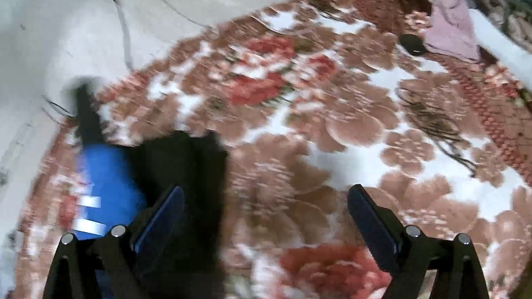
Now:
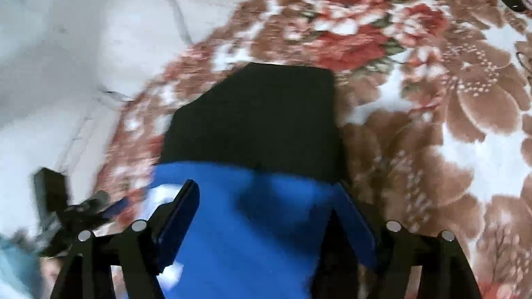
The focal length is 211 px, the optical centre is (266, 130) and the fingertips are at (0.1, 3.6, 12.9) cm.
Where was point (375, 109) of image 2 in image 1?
[263, 132]
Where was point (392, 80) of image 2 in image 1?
[279, 112]
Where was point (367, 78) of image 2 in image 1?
[262, 111]
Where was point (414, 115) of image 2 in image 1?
[291, 136]
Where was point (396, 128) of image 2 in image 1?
[276, 145]
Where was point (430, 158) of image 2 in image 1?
[297, 164]
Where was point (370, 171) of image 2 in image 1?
[252, 173]
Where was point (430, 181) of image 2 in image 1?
[295, 178]
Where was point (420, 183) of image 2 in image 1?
[287, 179]
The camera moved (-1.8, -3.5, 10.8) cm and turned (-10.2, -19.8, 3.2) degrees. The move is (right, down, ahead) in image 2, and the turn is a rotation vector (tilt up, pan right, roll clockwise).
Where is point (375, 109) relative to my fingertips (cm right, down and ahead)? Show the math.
Same point in image 1: (263, 132)
Lens distortion: too large to triangulate
Depth ≈ 23.0 cm
Right of the camera ≈ 13.2 cm
Down from the camera ≈ -2.5 cm
From the fingertips = (right, down, depth) − fingertips = (13.2, -2.5, 23.0) − (0.1, 3.6, 12.9) = (13.1, -6.1, 10.1) cm
Between the fingers? no
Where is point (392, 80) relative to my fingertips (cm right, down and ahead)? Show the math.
Same point in image 1: (279, 112)
Lens distortion: too large to triangulate
Depth ≈ 23.7 cm
Right of the camera ≈ 16.5 cm
Down from the camera ≈ -6.6 cm
From the fingertips = (right, down, depth) − fingertips = (16.5, -6.6, 23.7) − (0.1, 3.6, 12.9) = (16.4, -10.2, 10.8) cm
Between the fingers? no
